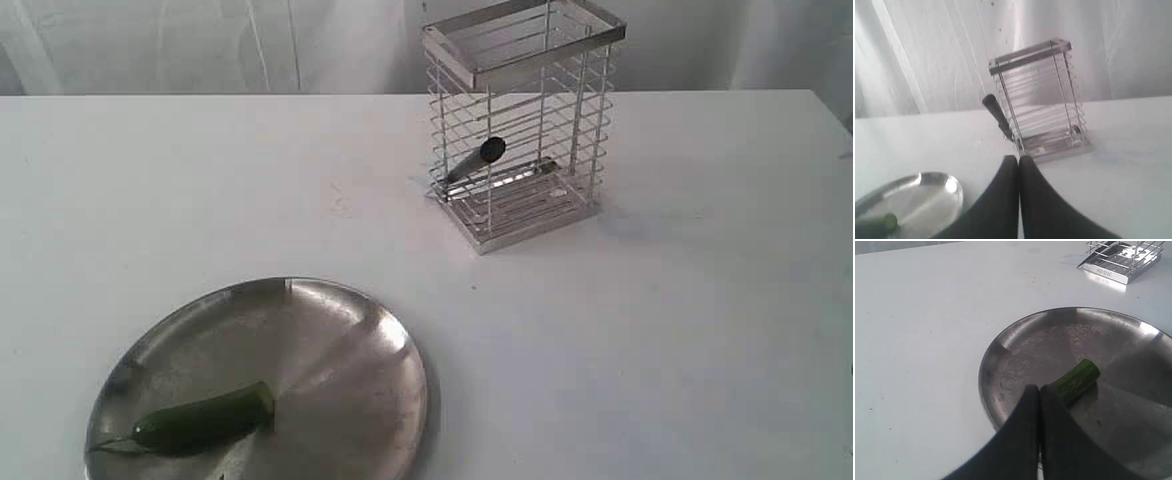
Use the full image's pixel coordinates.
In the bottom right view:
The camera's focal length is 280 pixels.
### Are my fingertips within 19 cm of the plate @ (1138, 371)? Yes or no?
no

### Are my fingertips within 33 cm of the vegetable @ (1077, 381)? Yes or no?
yes

